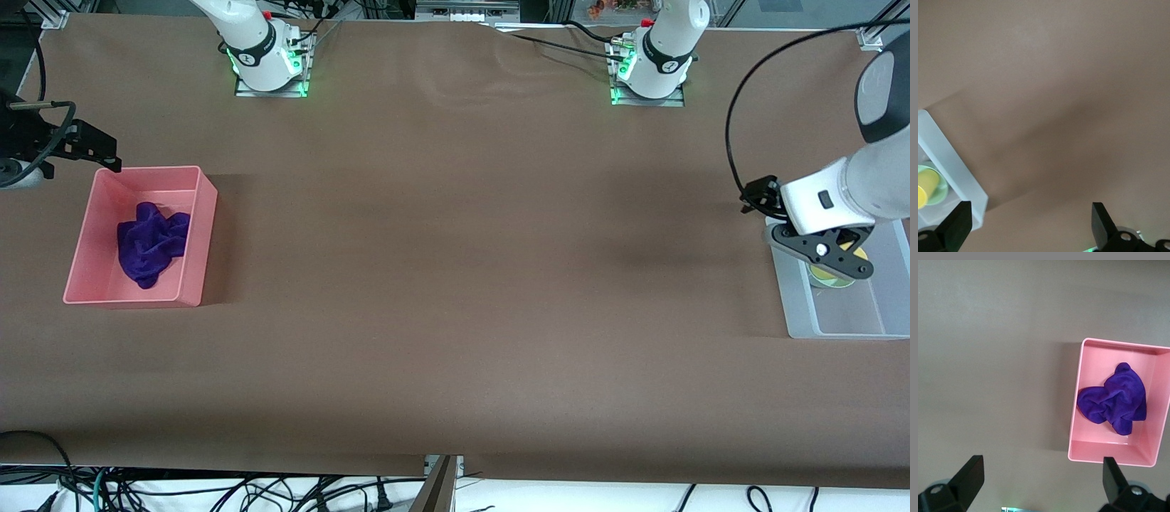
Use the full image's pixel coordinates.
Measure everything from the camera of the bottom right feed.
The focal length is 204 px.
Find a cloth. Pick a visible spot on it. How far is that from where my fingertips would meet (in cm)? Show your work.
Where the fingertips would meet: at (1045, 460), depth ≈ 16.4 cm
Cloth: at (1115, 399), depth ≈ 58.3 cm
Forward = object depth - fingertip depth = 58.3 - 16.4 = 41.9 cm
Right of the fingertips ≈ 17.2 cm
Down from the fingertips ≈ -2.2 cm
Straight-line distance = sqrt(forward^2 + right^2 + down^2) = sqrt(41.9^2 + 17.2^2 + (-2.2)^2) = 45.3 cm
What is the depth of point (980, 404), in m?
0.59
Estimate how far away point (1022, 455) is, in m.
0.64
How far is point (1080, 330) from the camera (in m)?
0.56
